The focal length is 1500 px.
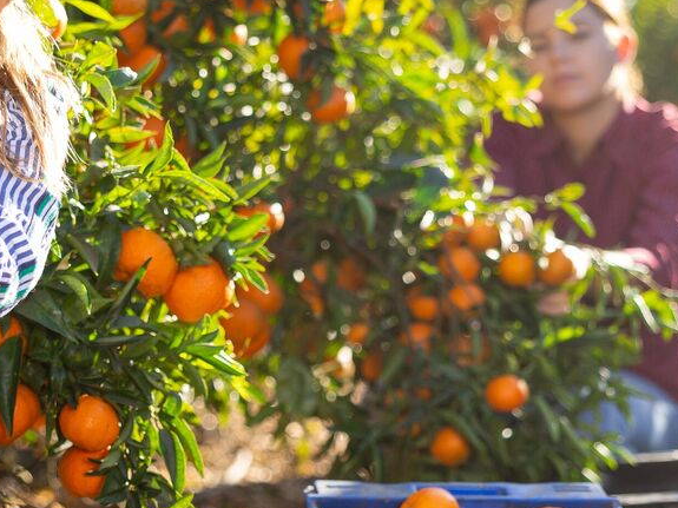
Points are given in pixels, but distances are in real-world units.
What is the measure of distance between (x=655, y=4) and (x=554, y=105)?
6.91 meters

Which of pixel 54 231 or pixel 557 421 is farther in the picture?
pixel 557 421

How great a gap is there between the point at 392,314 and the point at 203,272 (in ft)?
3.10

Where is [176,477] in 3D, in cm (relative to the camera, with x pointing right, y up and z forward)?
(-24, -34, 224)

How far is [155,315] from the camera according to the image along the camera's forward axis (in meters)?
2.29

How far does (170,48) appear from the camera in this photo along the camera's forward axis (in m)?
2.87

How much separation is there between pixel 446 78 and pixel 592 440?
2.64 feet

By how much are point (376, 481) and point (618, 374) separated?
2.07ft

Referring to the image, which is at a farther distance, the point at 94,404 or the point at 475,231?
the point at 475,231

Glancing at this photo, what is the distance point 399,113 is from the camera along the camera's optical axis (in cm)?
312

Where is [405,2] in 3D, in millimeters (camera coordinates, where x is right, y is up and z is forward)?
(137, 525, 3150)

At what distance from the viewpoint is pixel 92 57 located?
233 cm

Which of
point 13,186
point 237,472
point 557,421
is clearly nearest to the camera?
point 13,186

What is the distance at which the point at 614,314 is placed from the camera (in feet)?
10.4

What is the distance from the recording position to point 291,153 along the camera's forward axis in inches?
123

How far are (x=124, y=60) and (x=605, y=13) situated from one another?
1.63 meters

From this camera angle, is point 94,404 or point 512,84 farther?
point 512,84

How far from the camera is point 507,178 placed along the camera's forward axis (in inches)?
158

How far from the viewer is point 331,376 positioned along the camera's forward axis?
10.7ft

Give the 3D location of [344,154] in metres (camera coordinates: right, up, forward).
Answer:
(0.01, 0.21, 3.15)

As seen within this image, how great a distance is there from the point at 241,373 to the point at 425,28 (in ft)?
8.29

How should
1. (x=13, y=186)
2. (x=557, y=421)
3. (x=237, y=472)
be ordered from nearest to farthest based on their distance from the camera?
(x=13, y=186) → (x=557, y=421) → (x=237, y=472)

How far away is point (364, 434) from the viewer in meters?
3.11
